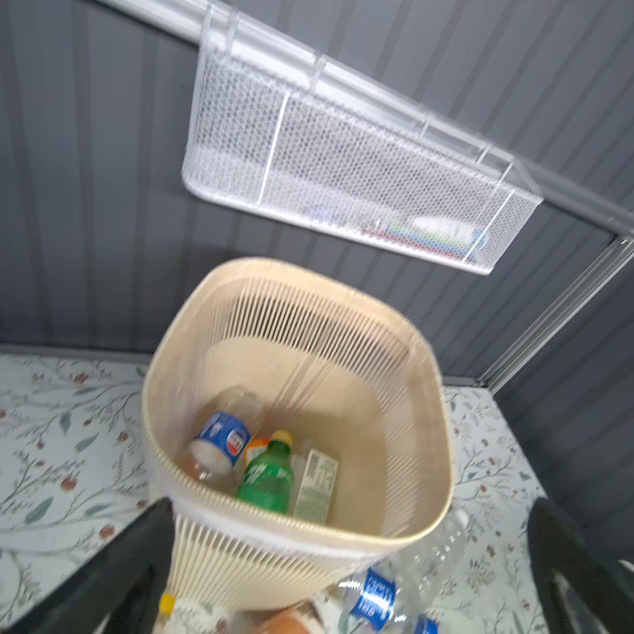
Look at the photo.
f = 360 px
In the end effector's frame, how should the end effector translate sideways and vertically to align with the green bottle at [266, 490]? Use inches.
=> Left by 3.7 in, then down by 10.4 in.
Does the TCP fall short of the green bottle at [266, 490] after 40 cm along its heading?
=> Nope.
